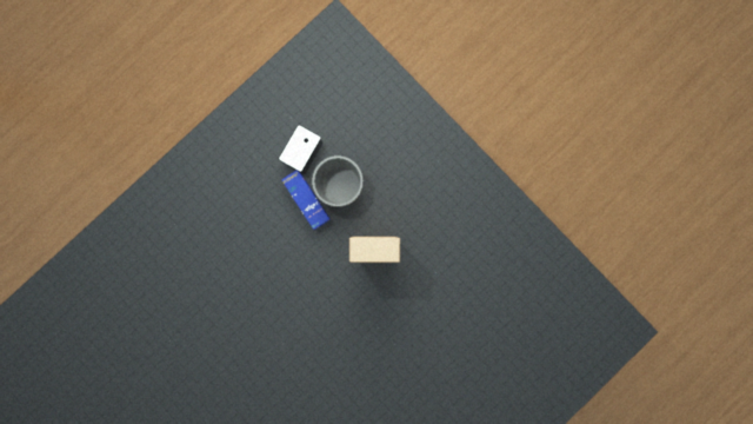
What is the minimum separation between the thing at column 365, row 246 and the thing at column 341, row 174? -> 7.0 cm
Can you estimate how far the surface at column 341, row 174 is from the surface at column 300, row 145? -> 11.7 cm
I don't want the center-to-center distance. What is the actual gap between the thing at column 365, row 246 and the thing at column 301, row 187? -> 6.9 cm
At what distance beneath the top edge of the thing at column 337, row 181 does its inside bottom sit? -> 8.3 cm
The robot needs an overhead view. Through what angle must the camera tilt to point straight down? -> 3°
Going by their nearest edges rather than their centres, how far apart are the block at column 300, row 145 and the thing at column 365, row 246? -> 18.7 cm
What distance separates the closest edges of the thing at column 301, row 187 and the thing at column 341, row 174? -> 1.2 cm
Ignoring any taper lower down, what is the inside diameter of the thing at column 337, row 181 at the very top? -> 9.9 cm
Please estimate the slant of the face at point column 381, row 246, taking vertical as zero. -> 90°
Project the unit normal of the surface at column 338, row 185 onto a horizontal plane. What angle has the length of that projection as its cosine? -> 90°
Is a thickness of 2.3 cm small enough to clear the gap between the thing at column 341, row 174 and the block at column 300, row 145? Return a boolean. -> true
